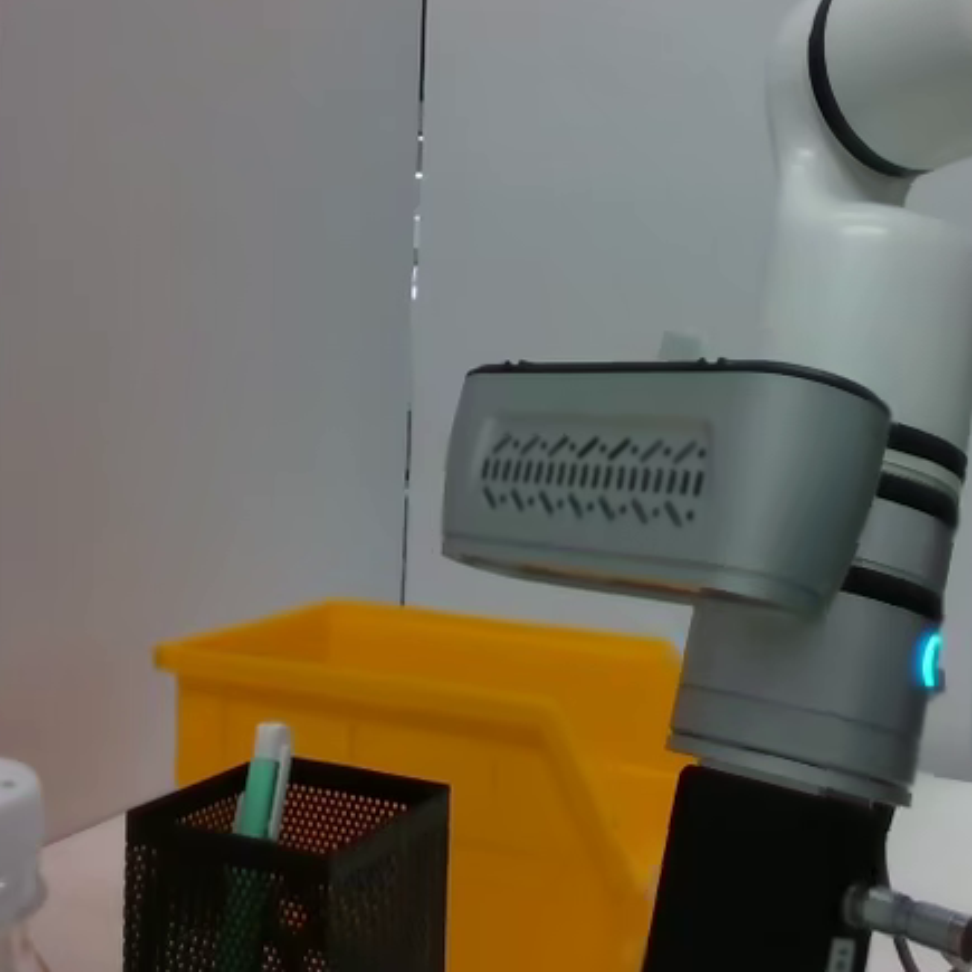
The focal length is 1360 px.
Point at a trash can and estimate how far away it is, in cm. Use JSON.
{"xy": [477, 738], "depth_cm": 51.5}
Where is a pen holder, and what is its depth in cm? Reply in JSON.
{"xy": [284, 868], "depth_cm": 37.6}
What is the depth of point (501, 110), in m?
0.964
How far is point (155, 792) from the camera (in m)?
0.750
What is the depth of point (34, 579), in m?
0.662
